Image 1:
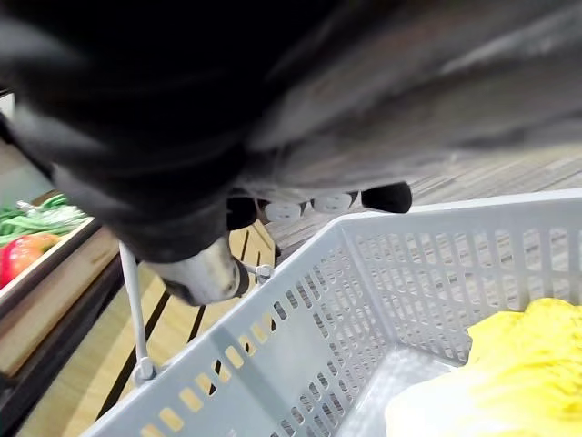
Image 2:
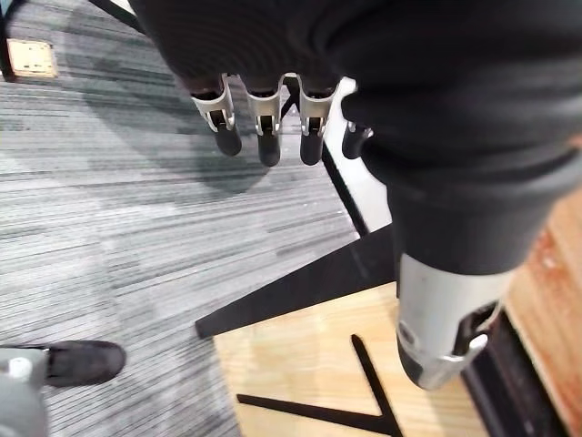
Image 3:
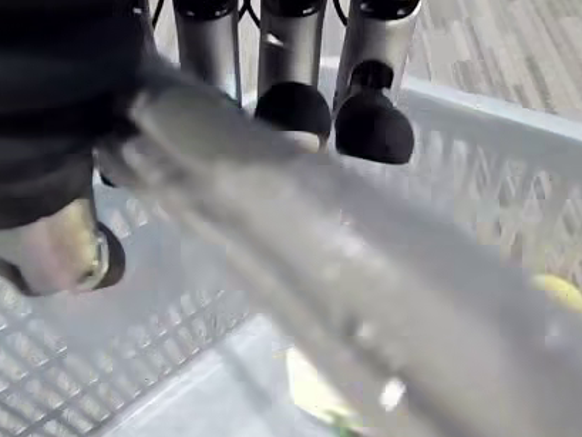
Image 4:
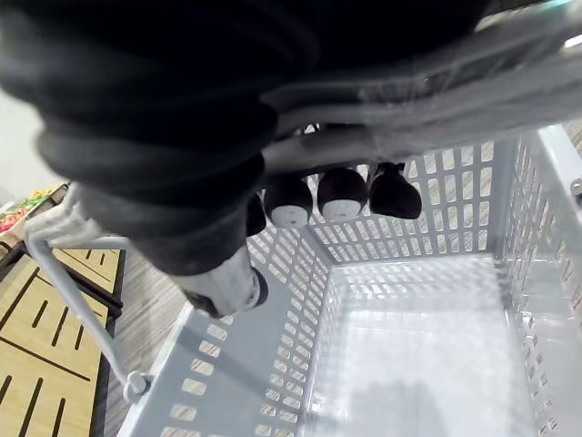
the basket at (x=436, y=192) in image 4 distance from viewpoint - 25.2 centimetres
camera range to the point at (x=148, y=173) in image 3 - 8.2 centimetres
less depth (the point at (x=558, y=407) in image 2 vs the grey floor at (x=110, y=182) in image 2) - the point at (x=558, y=407) in image 2
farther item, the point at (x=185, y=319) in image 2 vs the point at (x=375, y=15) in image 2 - the point at (x=185, y=319) in image 2
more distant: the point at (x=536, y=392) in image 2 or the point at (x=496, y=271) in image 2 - the point at (x=536, y=392) in image 2
